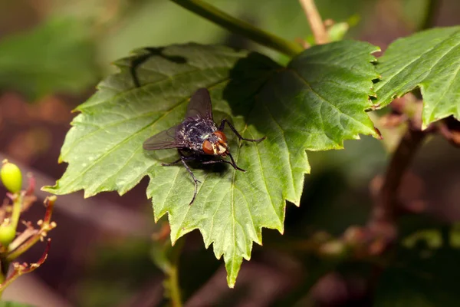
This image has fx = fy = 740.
Query: Need depth of the twig at (x=393, y=184) from the camera.
[a] 223 millimeters [b] 105 millimeters
Result: b
